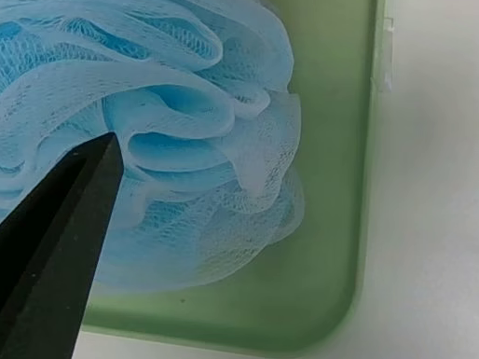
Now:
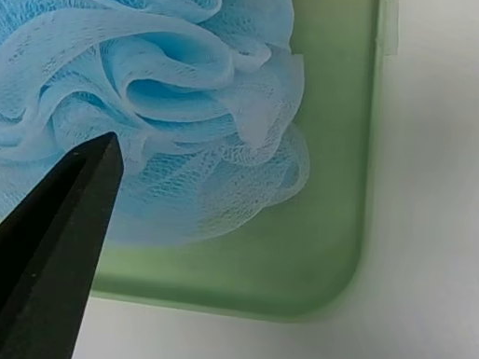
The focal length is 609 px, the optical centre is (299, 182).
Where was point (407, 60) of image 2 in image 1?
[401, 96]
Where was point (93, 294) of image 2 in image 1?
[91, 322]
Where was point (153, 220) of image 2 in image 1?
[151, 267]
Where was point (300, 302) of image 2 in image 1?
[294, 336]
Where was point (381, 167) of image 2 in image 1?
[375, 202]
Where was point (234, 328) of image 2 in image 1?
out of view
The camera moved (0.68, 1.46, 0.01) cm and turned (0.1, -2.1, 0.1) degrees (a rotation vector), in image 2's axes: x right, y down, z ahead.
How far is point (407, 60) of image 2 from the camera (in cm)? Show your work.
Match in image 1: (401, 96)
Lens distortion: small
Corrected for the turn = (401, 96) rotated by (-0.1, 2.1, -0.1) degrees = (424, 96)
Disparity in y = 96 − 60 = 36 px
Pixels from centre = 96 − 182 = -86 px
Depth = (focal length × move down − pixels from centre × move ahead) ÷ disparity = (609 × 1.46 − (-86) × 0.01) ÷ 36 = (889.14 − (-0.86)) ÷ 36 = 890 ÷ 36 = 24.7 cm
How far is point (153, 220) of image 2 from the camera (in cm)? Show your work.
Match in image 1: (151, 267)
Lens distortion: small
Corrected for the turn = (151, 267) rotated by (-0.1, 2.1, -0.1) degrees = (175, 268)
Disparity in y = 268 − 220 = 48 px
Pixels from centre = 268 − 182 = 86 px
Depth = (focal length × move down − pixels from centre × move ahead) ÷ disparity = (609 × 1.46 − 86 × 0.01) ÷ 48 = (889.14 − 0.86) ÷ 48 = 888.28 ÷ 48 = 18.5 cm
